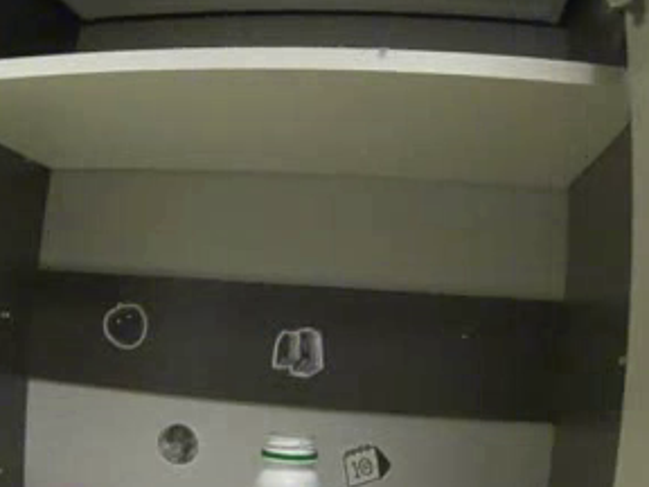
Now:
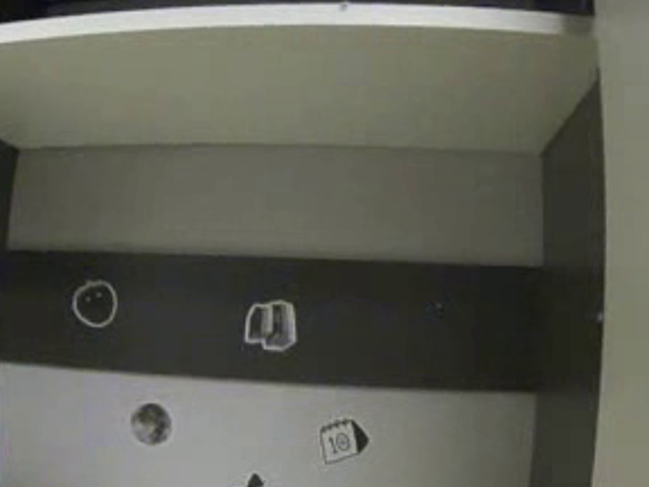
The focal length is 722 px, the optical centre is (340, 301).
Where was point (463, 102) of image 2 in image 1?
[493, 140]
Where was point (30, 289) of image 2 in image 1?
[61, 309]
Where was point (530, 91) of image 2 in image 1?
[560, 131]
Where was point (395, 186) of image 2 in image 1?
[423, 217]
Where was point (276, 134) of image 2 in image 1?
[307, 163]
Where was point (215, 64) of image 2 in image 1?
[252, 99]
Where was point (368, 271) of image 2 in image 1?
[395, 301]
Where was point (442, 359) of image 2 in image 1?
[465, 388]
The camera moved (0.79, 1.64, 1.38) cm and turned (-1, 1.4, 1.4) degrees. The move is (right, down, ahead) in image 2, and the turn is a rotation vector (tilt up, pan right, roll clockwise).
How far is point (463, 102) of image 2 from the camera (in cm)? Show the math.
Match in image 1: (493, 140)
Lens distortion: too large to triangulate
Depth by eye: about 48.6 cm
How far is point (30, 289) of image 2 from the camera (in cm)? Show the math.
Match in image 1: (61, 309)
Lens distortion: too large to triangulate
Depth by eye: about 61.7 cm
